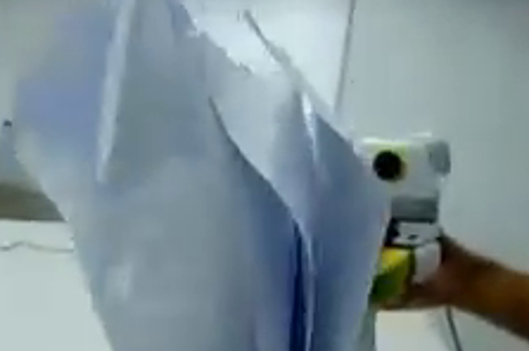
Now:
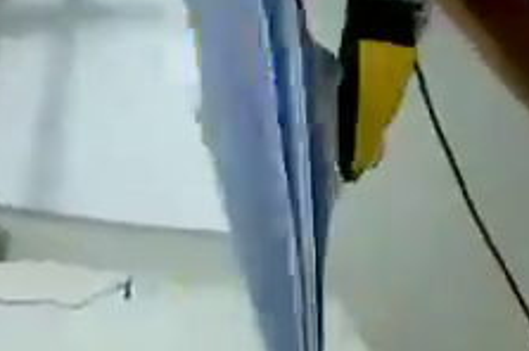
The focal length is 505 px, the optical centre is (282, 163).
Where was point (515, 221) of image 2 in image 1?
out of view
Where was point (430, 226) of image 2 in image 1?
[497, 221]
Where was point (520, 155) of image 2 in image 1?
out of view
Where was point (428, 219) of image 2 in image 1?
[496, 214]
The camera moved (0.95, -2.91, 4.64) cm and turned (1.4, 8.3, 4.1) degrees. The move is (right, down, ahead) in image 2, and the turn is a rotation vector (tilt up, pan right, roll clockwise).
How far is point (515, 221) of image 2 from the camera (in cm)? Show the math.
Match in image 1: out of view, so can't triangulate
Depth by eye ≈ 226.9 cm
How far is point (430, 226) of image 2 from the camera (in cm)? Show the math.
Match in image 1: (497, 221)
Lens distortion: too large to triangulate
Depth by eye ≈ 231.2 cm
